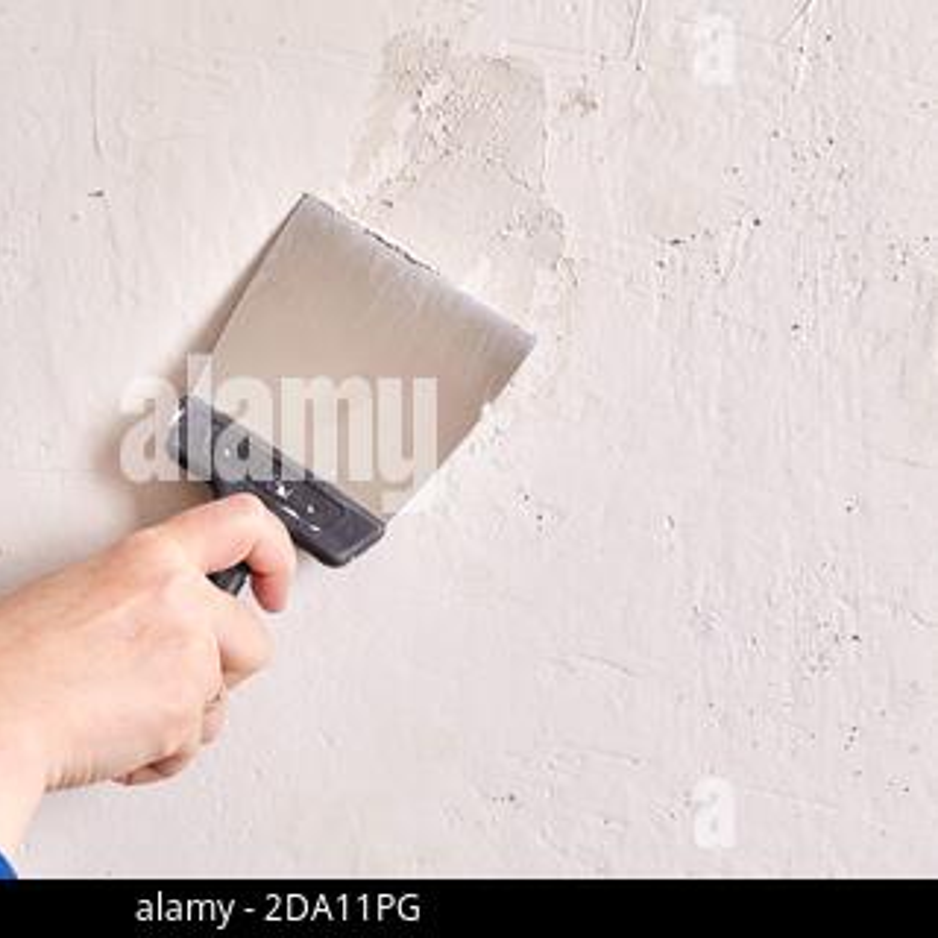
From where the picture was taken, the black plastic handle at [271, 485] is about 67.2 cm away.
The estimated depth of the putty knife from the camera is 67.5 cm.
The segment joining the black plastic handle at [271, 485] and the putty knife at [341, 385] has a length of 3.9 cm.
